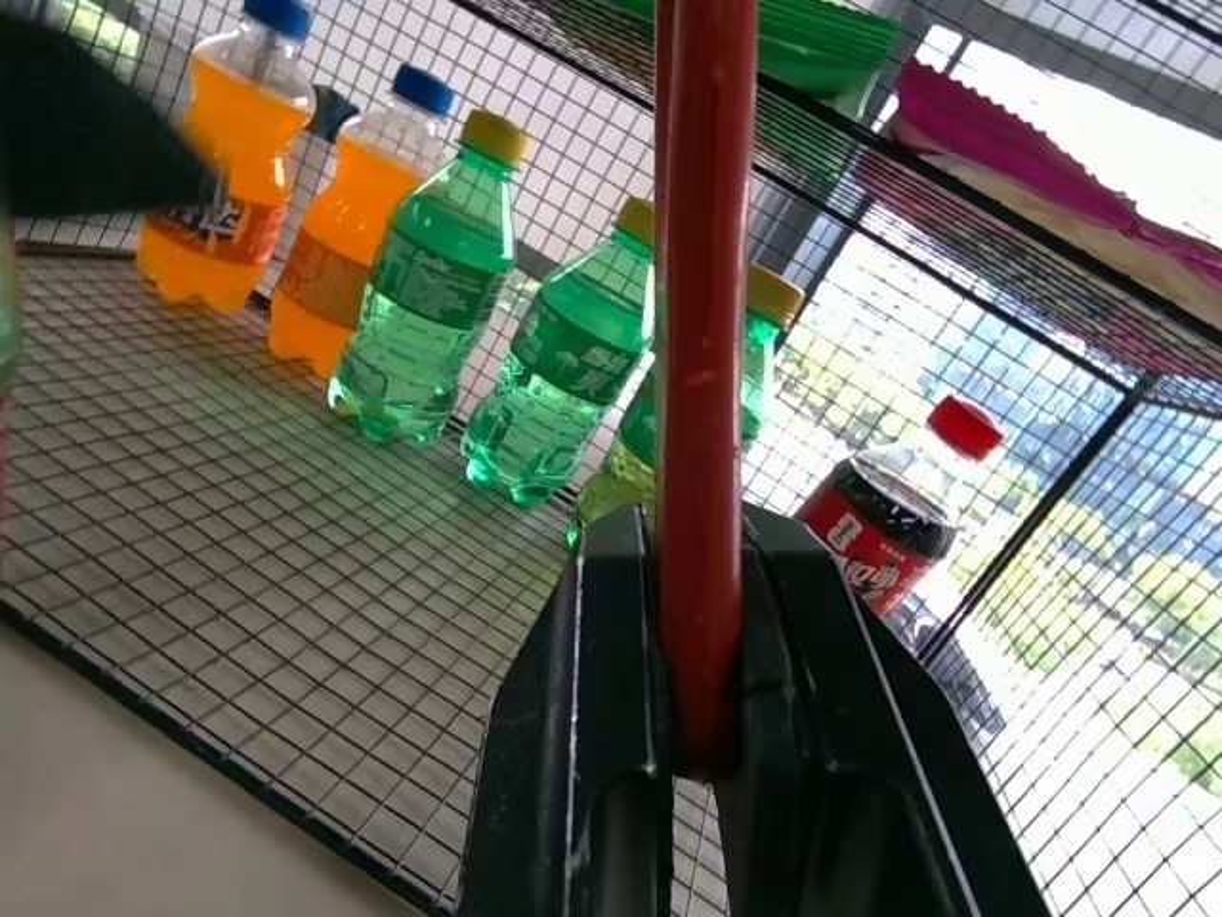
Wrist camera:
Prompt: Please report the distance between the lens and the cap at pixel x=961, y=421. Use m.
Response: Maybe 0.322 m.

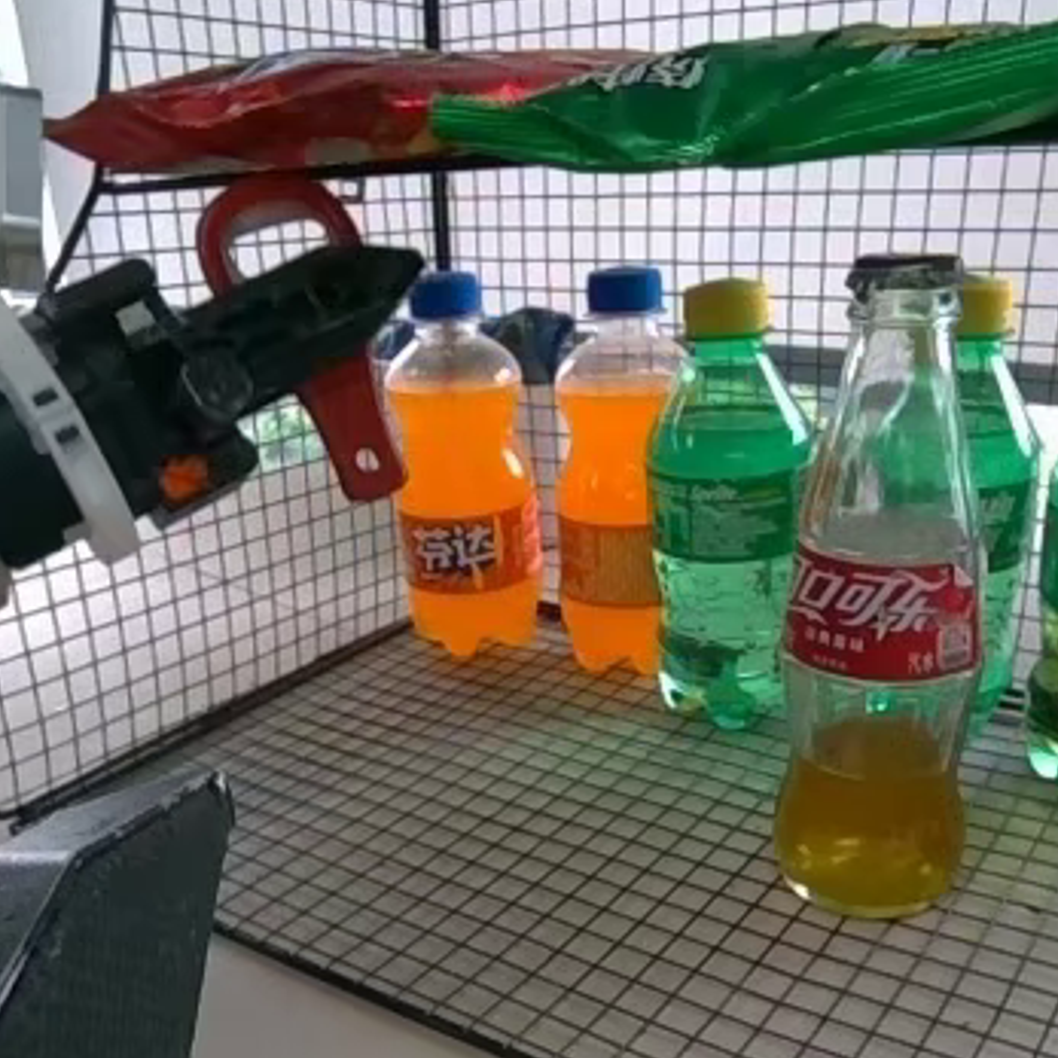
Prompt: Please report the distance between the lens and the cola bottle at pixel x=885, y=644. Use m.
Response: Maybe 0.303 m.

